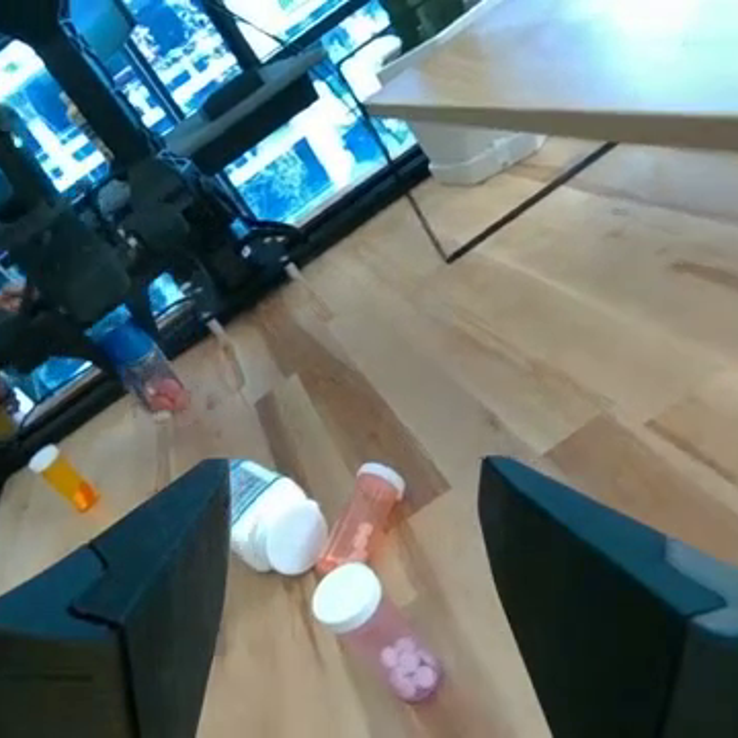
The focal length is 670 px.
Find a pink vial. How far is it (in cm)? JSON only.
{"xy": [355, 611], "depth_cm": 23.9}
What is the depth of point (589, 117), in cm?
23.6
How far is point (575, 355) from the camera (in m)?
0.377
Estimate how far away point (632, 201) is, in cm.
47.0
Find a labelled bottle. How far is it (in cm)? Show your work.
Location: (277, 521)
Edge pixels: (278, 474), (278, 570)
Apparent span = 570 - 474 = 96 px
Physical span: about 5.3 cm
Depth = focal length * physical span / apparent span = 670 * 5.3 / 96 = 37.0 cm
